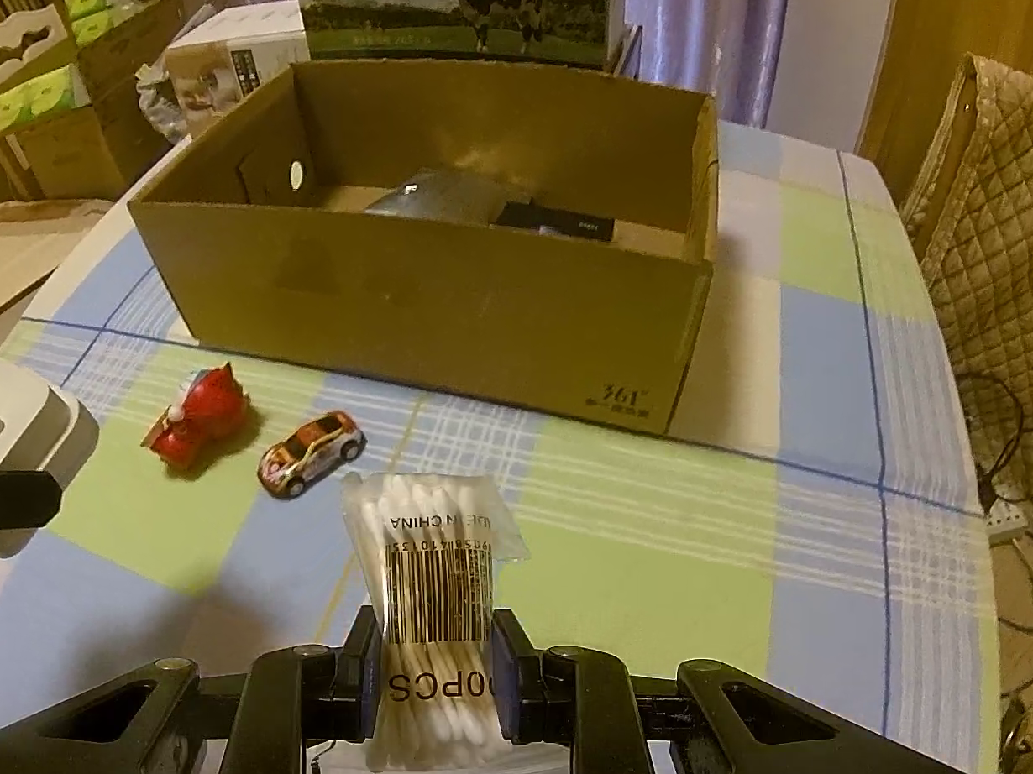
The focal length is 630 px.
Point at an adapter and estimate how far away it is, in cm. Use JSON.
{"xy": [18, 431], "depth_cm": 17.8}
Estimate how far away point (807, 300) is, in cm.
40.7
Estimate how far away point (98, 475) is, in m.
0.38
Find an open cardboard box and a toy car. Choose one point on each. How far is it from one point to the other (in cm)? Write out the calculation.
Open cardboard box: at (437, 296), depth ≈ 32.0 cm
Toy car: at (311, 452), depth ≈ 35.4 cm
Offset in the image plane ≈ 10.7 cm
Depth offset = 35.4 - 32.0 = 3.4 cm
Distance = sqrt(offset in the image plane^2 + depth offset^2) = sqrt(10.7^2 + 3.4^2) = 11.2 cm
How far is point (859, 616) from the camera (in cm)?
27.9
